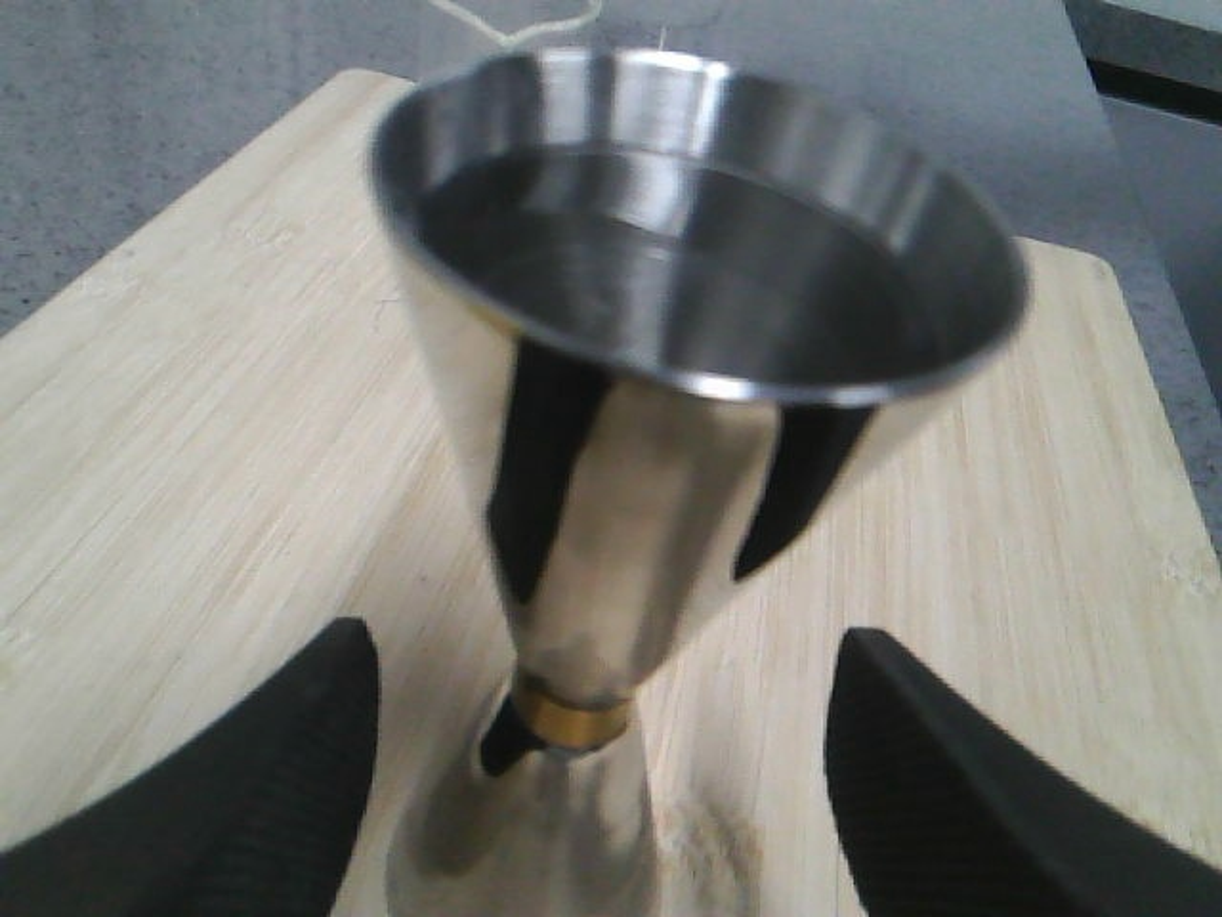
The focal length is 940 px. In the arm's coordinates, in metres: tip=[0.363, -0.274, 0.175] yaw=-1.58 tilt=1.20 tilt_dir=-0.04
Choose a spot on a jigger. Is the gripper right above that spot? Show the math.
Jigger: at (694, 287)
Where the gripper would land: (609, 688)
Error right in the image ≈ 0.001 m
Error up in the image ≈ 0.009 m
Image right, in the arm's axes = (cos(yaw), sin(yaw)) = (cos(-1.58), sin(-1.58)) = (-0.009, -1.000)
Image up, in the arm's axes = (-sin(yaw), cos(yaw)) = (1.000, -0.009)
Move = error right × image right + error up × image up = 0.001 × (-0.009, -1.000) + 0.009 × (1.000, -0.009) = (0.009, -0.001) m
Goal = tip + move = (0.363, -0.274) + (0.009, -0.001) = (0.372, -0.275) m
Distance to move = √(0.009² + (-0.001)²) = 0.009 m
Lined up (within 0.02 m)? 0.009 < 0.02, so yes
